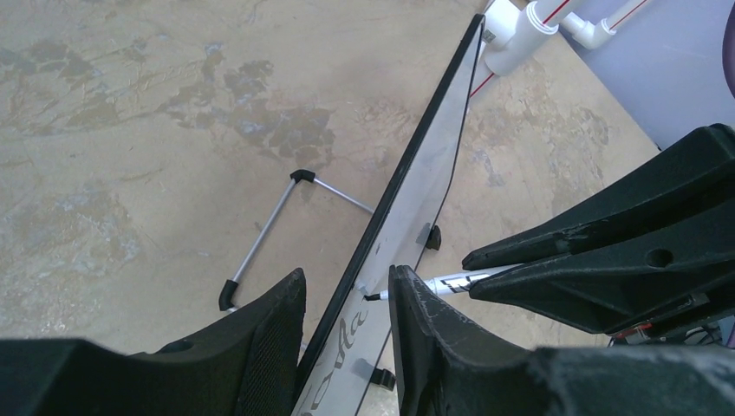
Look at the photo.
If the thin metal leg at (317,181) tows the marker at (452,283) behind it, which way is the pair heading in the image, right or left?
Left

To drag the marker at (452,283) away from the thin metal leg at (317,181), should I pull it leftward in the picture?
No

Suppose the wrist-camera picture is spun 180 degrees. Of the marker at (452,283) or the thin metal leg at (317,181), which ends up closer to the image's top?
The marker

